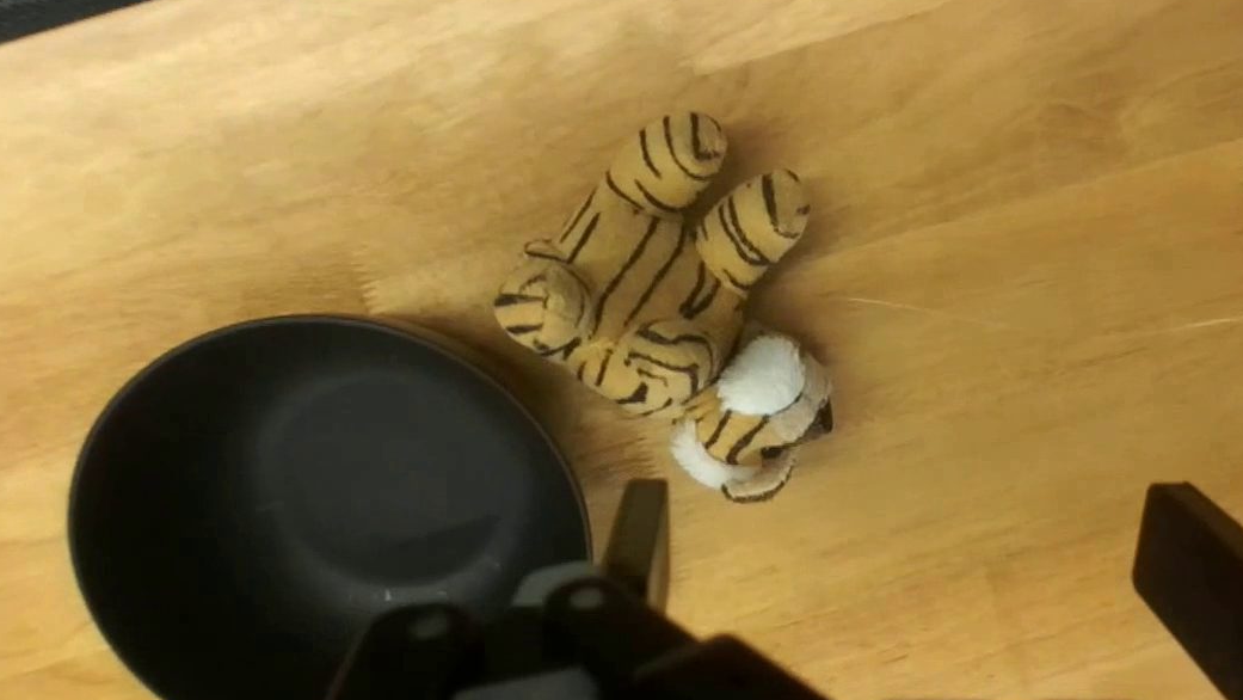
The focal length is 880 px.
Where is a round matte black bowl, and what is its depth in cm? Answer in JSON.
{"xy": [321, 480], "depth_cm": 35.3}
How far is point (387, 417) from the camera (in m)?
0.35
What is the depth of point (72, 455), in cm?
34.9
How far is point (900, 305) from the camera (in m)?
0.35
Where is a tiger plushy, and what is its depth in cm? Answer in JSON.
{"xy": [623, 295], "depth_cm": 28.0}
